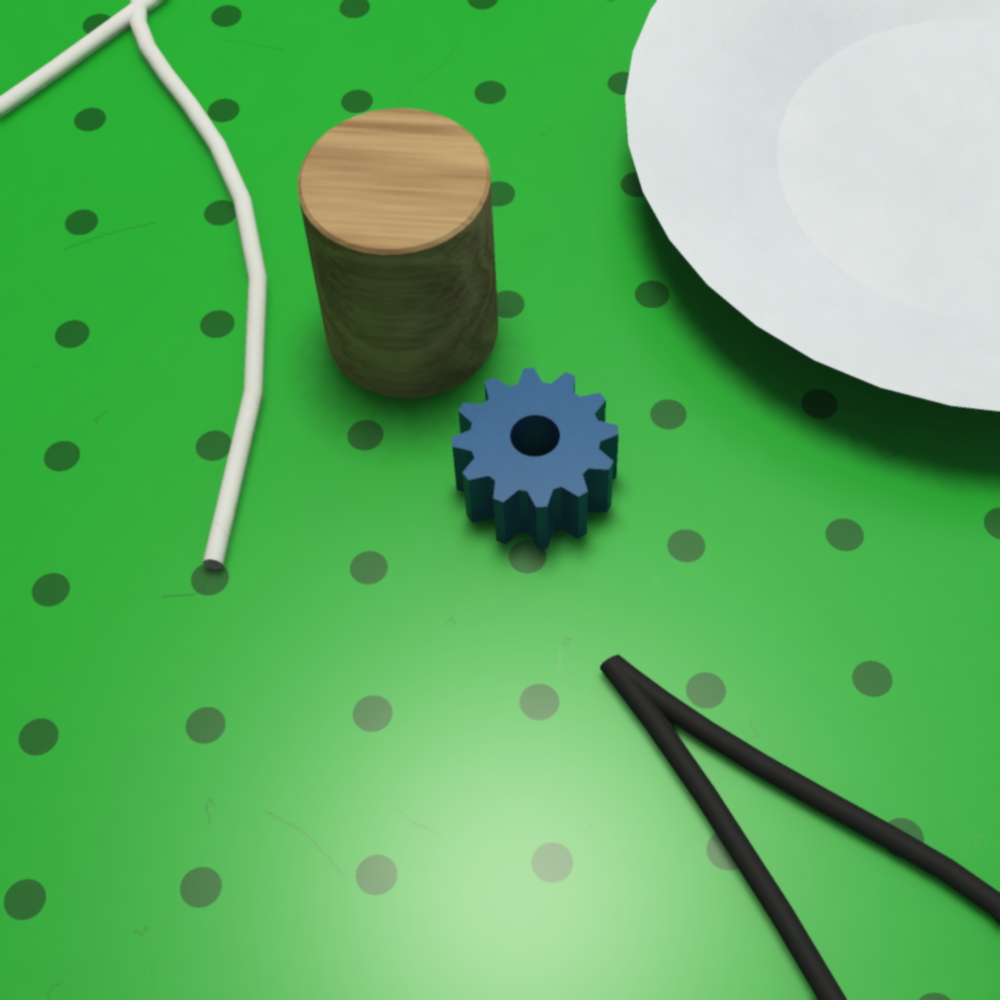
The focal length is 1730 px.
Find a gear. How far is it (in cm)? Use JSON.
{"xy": [540, 481], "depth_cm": 35.2}
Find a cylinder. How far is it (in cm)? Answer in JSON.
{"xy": [402, 250], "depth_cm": 34.2}
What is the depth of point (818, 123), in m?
0.418
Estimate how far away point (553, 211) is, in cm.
41.2
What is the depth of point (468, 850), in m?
0.330
